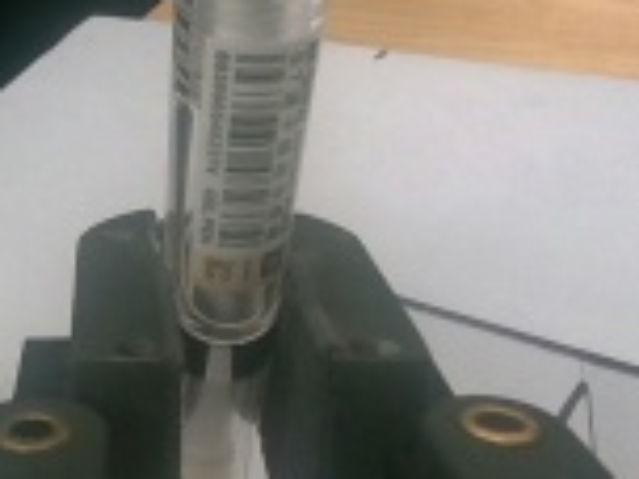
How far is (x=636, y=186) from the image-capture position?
31.6 cm

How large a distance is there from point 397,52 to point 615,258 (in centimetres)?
15.4

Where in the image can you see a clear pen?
[237, 153]

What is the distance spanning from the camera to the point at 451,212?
32.8cm

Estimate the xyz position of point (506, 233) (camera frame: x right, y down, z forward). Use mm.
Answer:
(59, -1, 315)

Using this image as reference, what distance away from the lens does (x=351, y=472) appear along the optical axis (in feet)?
0.26

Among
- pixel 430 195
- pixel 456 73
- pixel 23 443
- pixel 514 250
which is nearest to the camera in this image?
pixel 23 443

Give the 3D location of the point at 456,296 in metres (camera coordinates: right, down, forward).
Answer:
(0.041, 0.018, 0.299)

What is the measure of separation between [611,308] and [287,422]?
0.21m

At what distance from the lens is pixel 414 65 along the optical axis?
0.40 metres

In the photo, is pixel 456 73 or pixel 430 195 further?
pixel 456 73

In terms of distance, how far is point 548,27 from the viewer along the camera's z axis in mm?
429

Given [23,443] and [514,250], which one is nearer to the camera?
[23,443]

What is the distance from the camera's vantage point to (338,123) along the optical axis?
384 mm

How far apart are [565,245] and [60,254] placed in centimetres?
19.1

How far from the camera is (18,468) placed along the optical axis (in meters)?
0.06

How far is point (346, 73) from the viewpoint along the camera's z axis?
1.347ft
